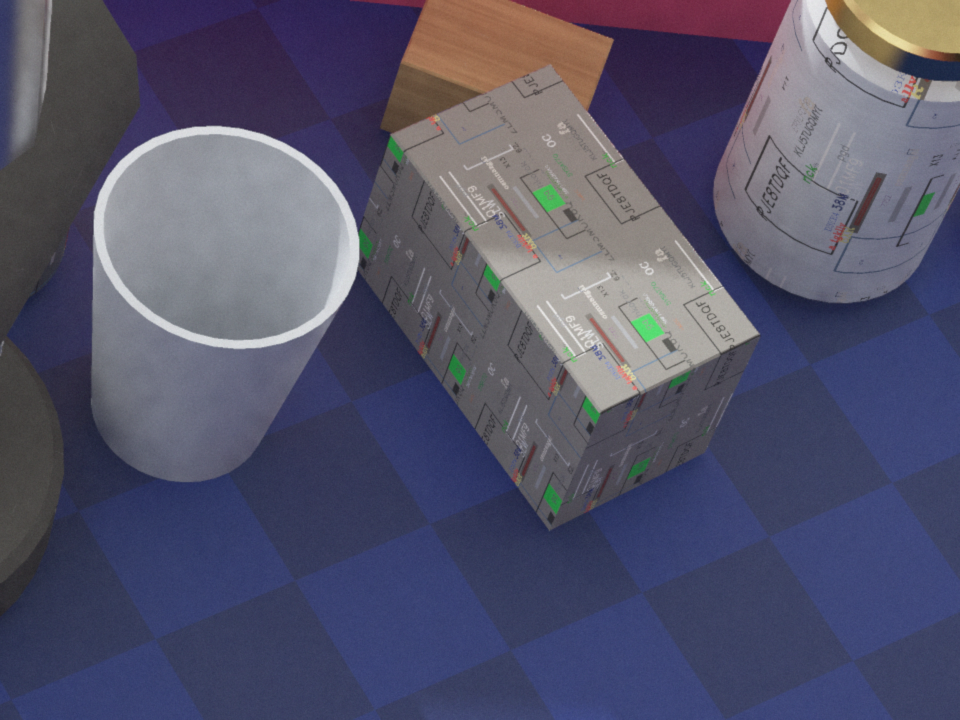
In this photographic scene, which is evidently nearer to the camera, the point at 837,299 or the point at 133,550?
the point at 133,550

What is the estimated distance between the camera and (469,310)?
141.8 centimetres

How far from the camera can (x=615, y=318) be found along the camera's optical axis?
54.82 inches

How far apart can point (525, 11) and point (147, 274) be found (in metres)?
0.183

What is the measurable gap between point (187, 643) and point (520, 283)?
0.161 metres

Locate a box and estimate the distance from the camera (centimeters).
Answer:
(551,295), 139.2 centimeters

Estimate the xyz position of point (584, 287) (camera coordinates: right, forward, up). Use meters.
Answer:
(0.034, 1.397, 0.024)

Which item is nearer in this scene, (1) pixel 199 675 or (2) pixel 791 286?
(1) pixel 199 675

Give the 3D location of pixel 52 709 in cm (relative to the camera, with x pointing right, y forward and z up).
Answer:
(-13.7, 135.7, -11.2)

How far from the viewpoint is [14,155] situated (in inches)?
46.93

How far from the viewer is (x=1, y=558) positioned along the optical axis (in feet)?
4.404

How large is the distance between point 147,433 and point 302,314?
0.211ft

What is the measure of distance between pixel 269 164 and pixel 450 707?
18.7 centimetres

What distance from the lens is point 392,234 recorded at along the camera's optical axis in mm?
1442

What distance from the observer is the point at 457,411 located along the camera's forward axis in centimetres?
145.2

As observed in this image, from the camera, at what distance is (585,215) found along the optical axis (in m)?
1.413

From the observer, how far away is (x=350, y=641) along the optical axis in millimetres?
1393
